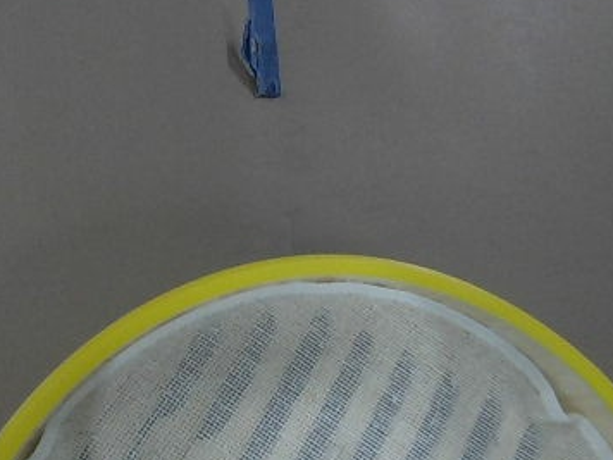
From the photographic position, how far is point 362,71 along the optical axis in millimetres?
320

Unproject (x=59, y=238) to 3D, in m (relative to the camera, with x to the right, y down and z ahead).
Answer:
(-0.088, 0.003, 0.283)

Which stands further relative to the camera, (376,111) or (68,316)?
(376,111)

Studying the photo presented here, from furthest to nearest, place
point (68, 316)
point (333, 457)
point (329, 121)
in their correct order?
point (329, 121), point (68, 316), point (333, 457)

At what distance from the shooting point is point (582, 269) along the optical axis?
0.315m

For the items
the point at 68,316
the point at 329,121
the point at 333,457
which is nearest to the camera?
the point at 333,457

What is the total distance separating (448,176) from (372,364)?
9.0 cm

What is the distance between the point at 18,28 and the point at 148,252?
0.100 metres

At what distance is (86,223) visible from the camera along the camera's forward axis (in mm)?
286

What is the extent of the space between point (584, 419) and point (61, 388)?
164 mm

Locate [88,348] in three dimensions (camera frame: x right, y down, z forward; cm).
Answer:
(-6.3, 3.4, 22.8)

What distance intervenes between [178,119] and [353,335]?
0.107 m

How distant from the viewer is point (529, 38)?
1.105 ft

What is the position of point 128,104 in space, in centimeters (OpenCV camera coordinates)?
(-6.7, -4.7, 30.0)

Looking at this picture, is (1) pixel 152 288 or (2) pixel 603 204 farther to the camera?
(2) pixel 603 204

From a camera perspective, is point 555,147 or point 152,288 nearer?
point 152,288

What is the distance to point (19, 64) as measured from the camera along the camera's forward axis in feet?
0.972

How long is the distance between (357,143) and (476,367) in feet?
0.321

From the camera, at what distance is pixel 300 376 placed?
257 millimetres

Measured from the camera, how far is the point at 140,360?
243mm

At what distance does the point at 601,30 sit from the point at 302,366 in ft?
0.653

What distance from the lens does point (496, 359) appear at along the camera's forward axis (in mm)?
265

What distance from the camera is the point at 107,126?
11.66 inches
